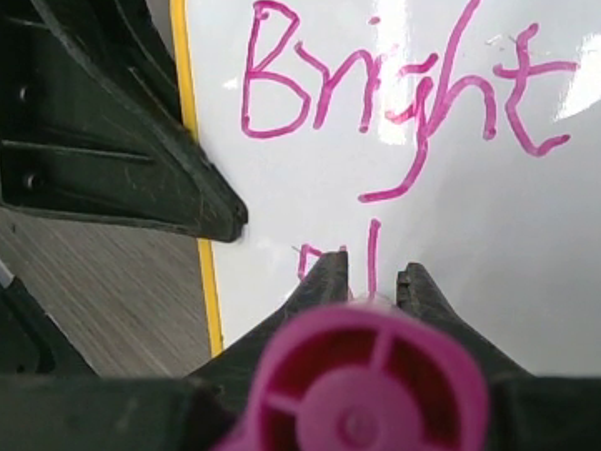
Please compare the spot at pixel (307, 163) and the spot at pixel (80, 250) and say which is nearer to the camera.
the spot at pixel (307, 163)
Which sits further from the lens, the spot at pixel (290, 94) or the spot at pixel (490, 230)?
the spot at pixel (290, 94)
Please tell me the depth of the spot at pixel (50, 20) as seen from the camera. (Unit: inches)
about 7.8 inches
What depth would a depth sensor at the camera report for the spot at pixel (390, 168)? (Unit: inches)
about 6.9 inches
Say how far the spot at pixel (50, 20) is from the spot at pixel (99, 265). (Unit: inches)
about 8.1 inches
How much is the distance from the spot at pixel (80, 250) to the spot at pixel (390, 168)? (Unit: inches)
about 10.5 inches
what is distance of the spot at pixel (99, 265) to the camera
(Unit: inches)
about 15.1 inches
